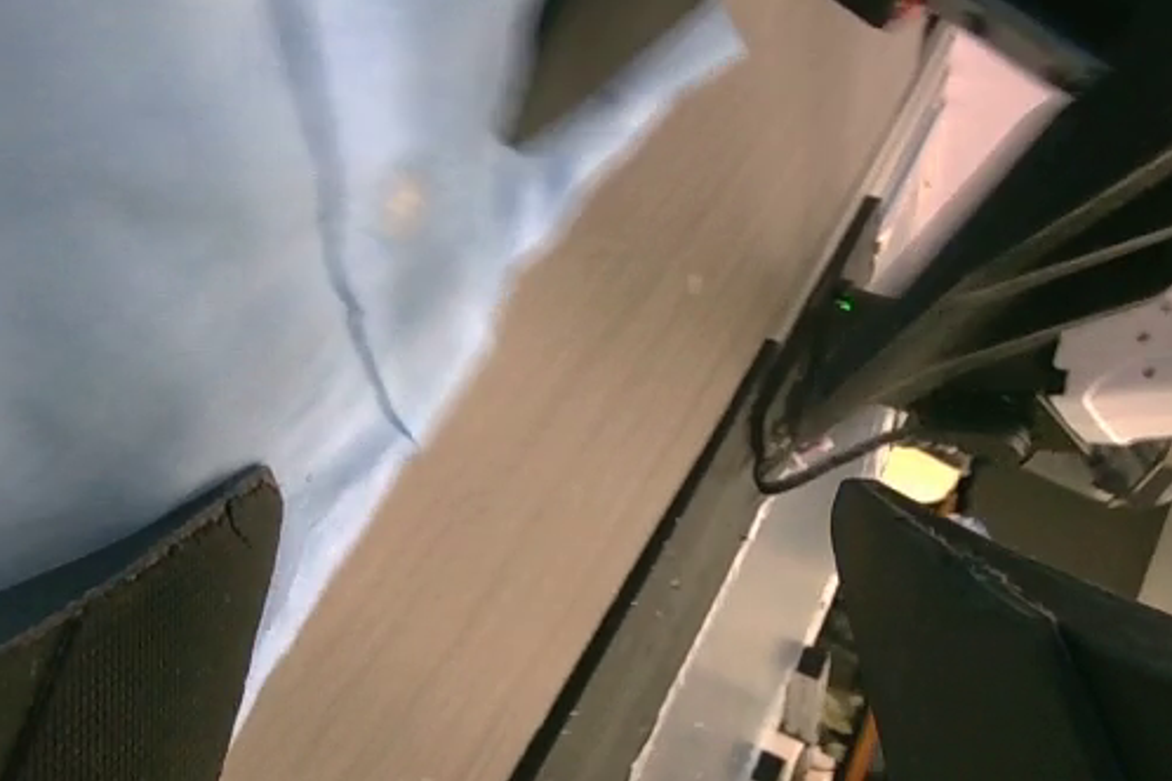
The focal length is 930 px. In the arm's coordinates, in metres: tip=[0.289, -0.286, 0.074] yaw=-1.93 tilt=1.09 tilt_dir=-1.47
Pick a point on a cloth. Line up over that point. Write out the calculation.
Cloth: at (187, 215)
Going straight down, the gripper lands at: (336, 410)
Error right in the picture: about -0.029 m
Error up in the picture: about 0.047 m
Picture right, in the arm's axes = (cos(yaw), sin(yaw)) = (cos(-1.93), sin(-1.93)) = (-0.352, -0.936)
Picture up, in the arm's axes = (-sin(yaw), cos(yaw)) = (0.936, -0.352)
Move = error right * picture right + error up * picture up = -0.029 * (-0.352, -0.936) + 0.047 * (0.936, -0.352) = (0.054, 0.011) m
Goal = tip + move = (0.289, -0.286) + (0.054, 0.011) = (0.343, -0.275) m
Distance to move = sqrt(0.054^2 + 0.011^2) = 0.055 m
Lined up to begin with (within 0.02 m)? 0.055 >= 0.02, so no
